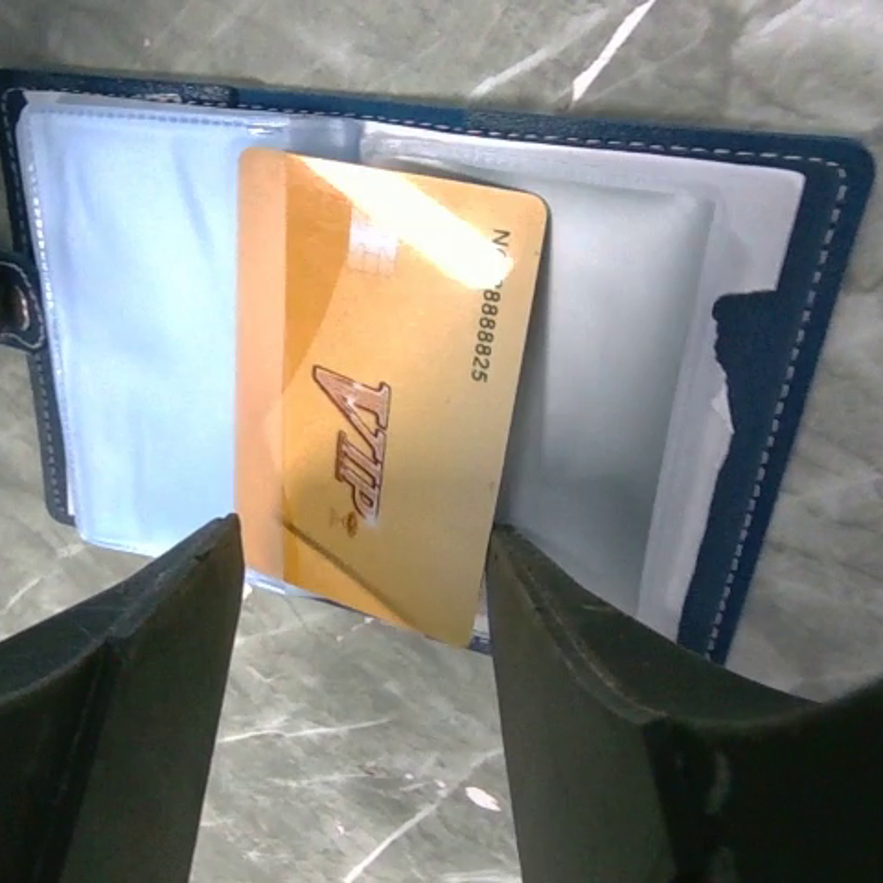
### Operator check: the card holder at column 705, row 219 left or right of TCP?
right

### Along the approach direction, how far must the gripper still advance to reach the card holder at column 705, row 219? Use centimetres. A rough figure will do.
2

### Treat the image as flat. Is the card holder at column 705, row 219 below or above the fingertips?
above

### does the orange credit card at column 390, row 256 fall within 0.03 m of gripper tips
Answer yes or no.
no

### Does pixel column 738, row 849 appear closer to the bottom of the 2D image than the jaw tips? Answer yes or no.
yes

